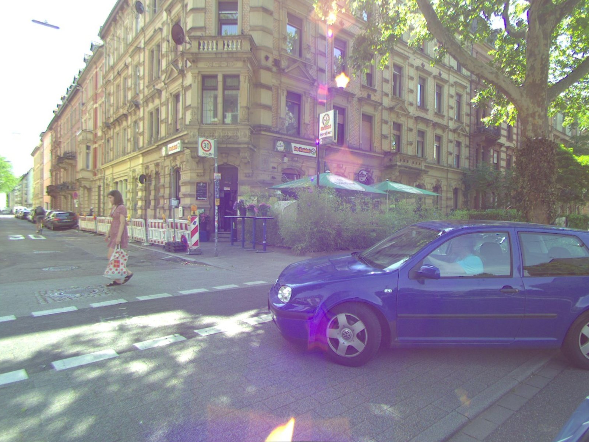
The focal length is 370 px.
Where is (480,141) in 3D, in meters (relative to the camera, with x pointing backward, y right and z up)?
(-31.51, 16.27, 6.66)

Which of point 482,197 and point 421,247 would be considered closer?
point 421,247

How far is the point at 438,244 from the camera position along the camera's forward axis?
3.67 meters

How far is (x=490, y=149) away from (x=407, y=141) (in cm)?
1247

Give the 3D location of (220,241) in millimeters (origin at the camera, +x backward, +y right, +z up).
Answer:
(-16978, -3413, -887)

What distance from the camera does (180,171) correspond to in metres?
18.5

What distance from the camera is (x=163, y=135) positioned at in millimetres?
20282

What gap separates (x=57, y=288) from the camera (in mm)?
6769

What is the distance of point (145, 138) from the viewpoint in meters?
23.6

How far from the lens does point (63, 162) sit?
46022 mm

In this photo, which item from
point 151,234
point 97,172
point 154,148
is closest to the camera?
point 151,234

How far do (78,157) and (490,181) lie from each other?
3974 centimetres

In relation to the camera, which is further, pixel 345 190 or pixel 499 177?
pixel 499 177

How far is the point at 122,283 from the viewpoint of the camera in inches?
285

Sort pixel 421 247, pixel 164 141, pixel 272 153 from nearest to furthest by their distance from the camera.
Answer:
pixel 421 247 < pixel 272 153 < pixel 164 141

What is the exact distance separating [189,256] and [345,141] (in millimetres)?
12623

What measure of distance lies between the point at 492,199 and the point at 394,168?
16620 millimetres

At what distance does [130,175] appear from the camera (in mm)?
26121

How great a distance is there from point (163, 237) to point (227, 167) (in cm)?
484

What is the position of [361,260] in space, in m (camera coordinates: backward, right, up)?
(-4.15, 0.76, -0.43)

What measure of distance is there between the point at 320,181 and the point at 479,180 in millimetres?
22072

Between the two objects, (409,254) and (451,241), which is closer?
(451,241)

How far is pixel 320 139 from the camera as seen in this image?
43.1 feet
